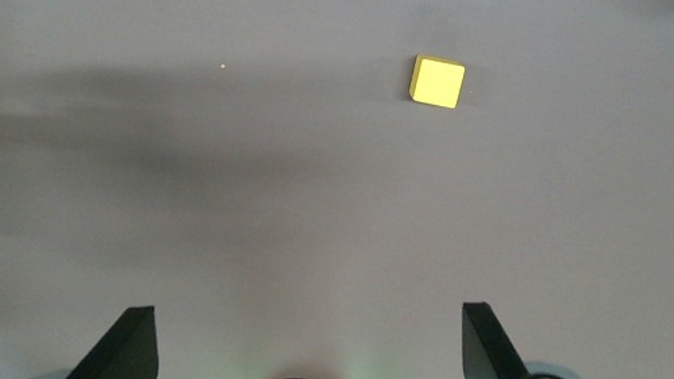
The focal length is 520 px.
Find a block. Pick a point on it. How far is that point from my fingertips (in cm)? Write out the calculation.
Where the fingertips would meet: pixel (310, 313), depth ≈ 16.4 cm
Block: pixel (438, 78), depth ≈ 58.8 cm
Ahead = object depth − fingertip depth = 58.8 − 16.4 = 42.4 cm
Right of the fingertips ≈ 11.7 cm
Down from the fingertips ≈ -11.1 cm
Total distance = √(ahead² + right² + down²) = √(42.4² + 11.7² + (-11.1)²) = 45.4 cm
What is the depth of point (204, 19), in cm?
62.7
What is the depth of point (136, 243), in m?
0.701
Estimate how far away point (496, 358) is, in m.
0.119
